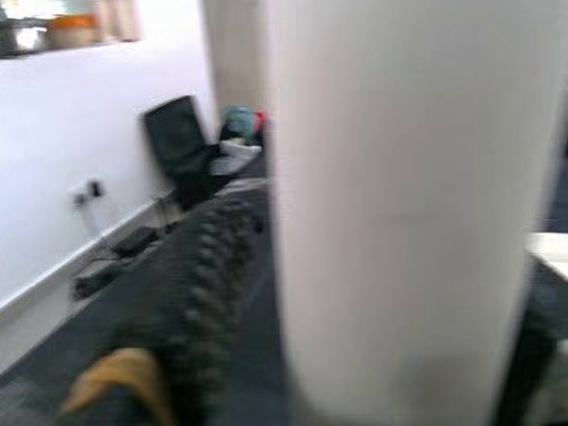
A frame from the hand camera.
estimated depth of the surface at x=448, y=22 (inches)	2.2
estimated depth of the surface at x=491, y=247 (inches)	2.3
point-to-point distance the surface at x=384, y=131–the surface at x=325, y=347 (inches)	1.3
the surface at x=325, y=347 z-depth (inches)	2.4
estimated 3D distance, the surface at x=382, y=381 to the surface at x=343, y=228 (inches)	0.9
